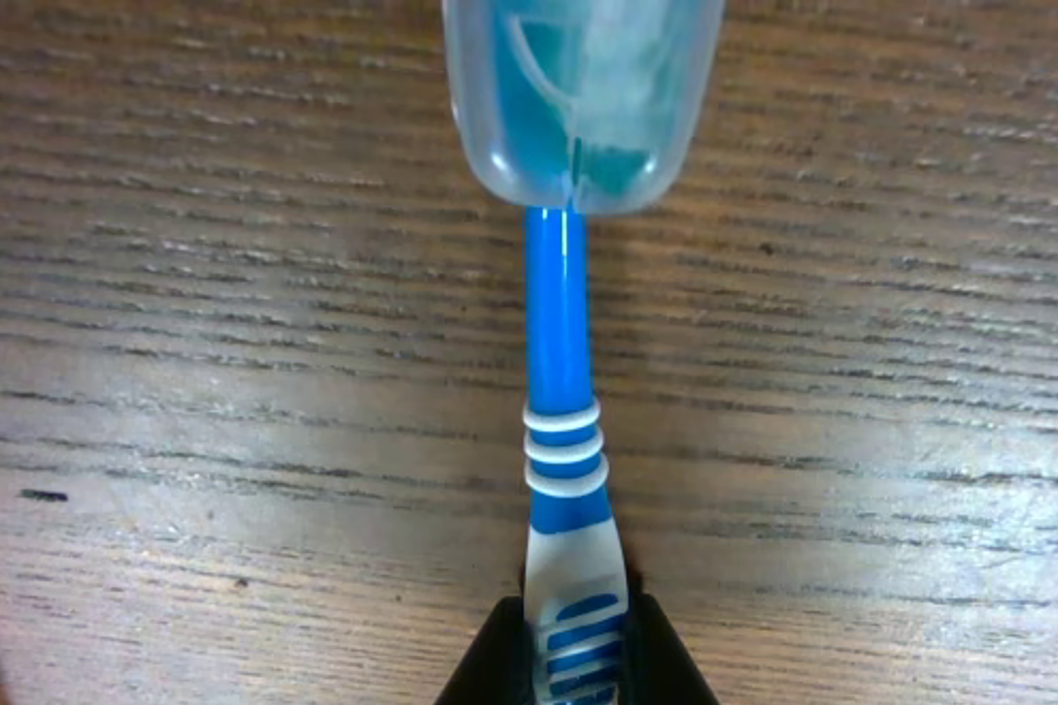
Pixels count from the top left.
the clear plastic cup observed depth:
6 cm
